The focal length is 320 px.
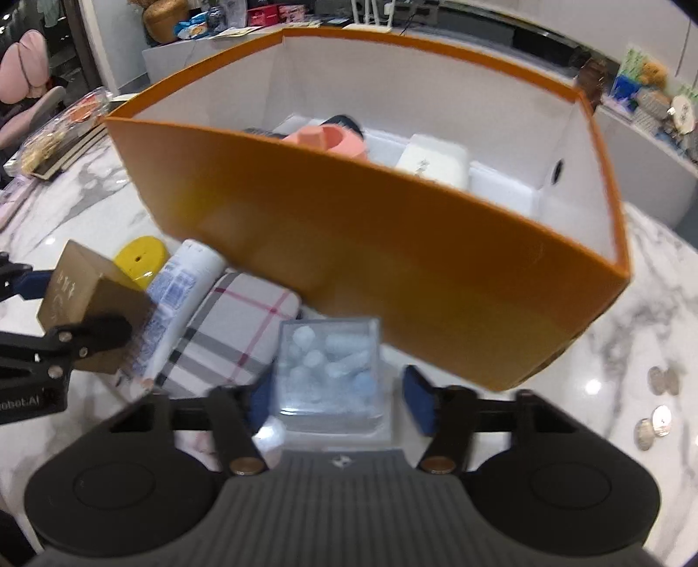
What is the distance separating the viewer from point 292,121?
0.328 m

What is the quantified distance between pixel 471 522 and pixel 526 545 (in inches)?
0.41

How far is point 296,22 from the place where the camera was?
3.879ft

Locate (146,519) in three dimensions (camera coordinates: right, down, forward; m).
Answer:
(-0.032, 0.037, 0.036)

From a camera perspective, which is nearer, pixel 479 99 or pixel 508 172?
pixel 479 99

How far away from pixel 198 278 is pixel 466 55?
264mm

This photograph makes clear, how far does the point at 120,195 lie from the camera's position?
0.282 m

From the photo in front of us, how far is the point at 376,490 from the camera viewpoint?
4.9 centimetres

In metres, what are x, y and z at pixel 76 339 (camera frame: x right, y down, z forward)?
(-0.123, 0.021, 0.112)

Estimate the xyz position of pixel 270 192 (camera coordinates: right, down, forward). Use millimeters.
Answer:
(-30, -42, 128)

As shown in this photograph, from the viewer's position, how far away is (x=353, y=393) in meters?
0.127

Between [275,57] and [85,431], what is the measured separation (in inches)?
14.30

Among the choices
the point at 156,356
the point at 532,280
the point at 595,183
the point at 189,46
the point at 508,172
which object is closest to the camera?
the point at 532,280

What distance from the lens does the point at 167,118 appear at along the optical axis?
0.652ft

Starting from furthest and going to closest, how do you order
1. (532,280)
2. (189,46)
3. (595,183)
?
(189,46), (595,183), (532,280)

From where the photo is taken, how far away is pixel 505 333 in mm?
123

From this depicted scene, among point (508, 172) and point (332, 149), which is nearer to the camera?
point (332, 149)

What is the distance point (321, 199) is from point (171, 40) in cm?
219.4

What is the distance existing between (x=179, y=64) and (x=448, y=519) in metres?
2.229

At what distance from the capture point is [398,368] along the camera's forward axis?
7.04 inches

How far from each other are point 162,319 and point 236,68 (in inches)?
8.87

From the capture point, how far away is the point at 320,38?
0.793 ft

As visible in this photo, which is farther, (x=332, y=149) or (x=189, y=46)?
(x=189, y=46)
